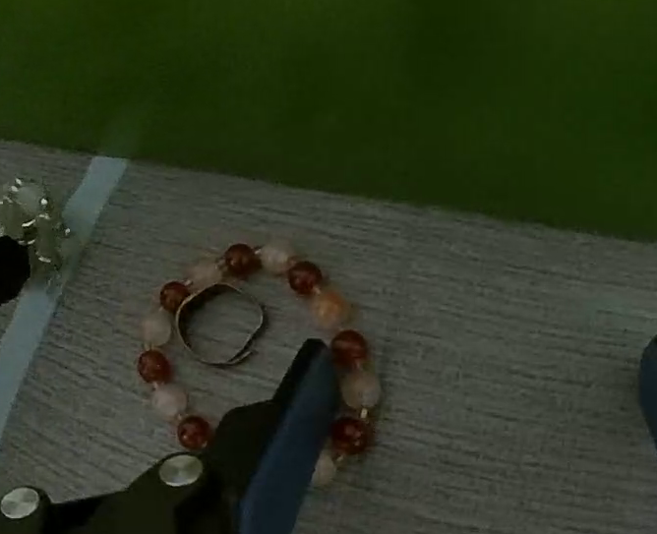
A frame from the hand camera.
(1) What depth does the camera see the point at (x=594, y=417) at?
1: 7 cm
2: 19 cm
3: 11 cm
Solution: 3: 11 cm
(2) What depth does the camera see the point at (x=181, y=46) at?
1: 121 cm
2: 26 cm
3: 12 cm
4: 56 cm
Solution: 3: 12 cm
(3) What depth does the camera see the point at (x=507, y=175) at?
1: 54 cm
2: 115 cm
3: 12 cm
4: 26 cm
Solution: 3: 12 cm
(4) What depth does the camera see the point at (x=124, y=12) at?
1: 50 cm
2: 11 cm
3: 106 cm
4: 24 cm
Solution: 2: 11 cm
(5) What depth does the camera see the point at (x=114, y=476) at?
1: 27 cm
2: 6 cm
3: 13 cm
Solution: 3: 13 cm
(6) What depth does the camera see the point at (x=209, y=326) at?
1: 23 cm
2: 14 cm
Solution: 2: 14 cm
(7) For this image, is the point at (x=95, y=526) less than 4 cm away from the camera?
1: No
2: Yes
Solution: 1: No
